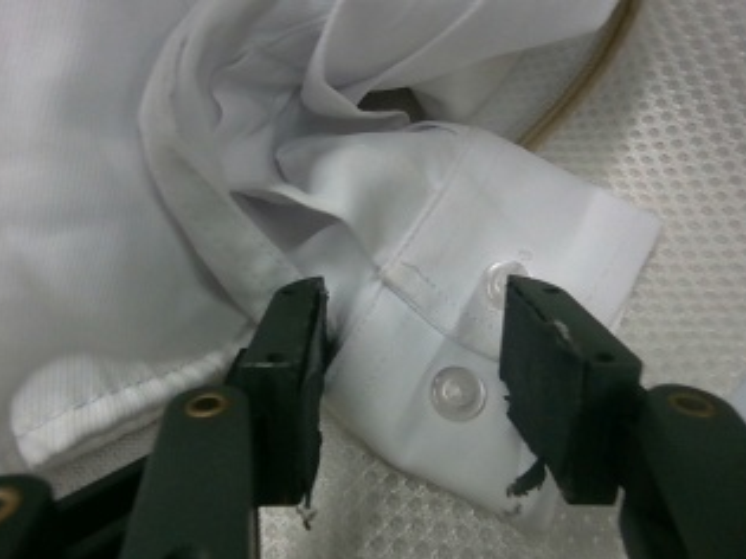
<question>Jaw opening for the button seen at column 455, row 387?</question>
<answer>10 mm</answer>
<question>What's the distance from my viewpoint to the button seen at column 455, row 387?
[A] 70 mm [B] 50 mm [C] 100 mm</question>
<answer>C</answer>
